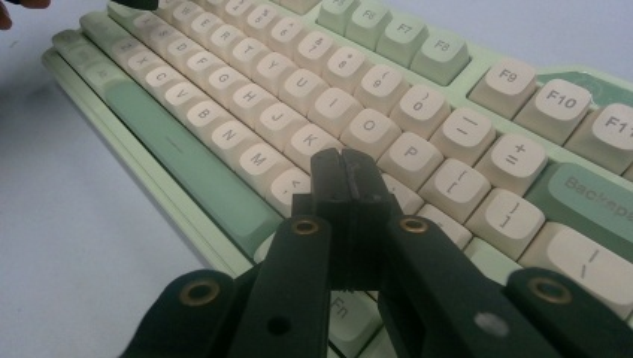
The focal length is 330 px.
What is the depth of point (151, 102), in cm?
15.2
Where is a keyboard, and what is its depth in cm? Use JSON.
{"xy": [220, 87], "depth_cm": 14.6}
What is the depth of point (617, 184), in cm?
10.1
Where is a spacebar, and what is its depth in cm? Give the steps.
Location: (236, 208)
Edges: (174, 178), (205, 147)
Span in the image = √((205 - 174)² + (178 - 147)²) = 44 px
Actual span ≈ 1.7 cm
Depth = focal length · actual span / span in the image = 330 · 1.7 / 44 = 12.8 cm
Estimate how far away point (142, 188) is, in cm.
16.1
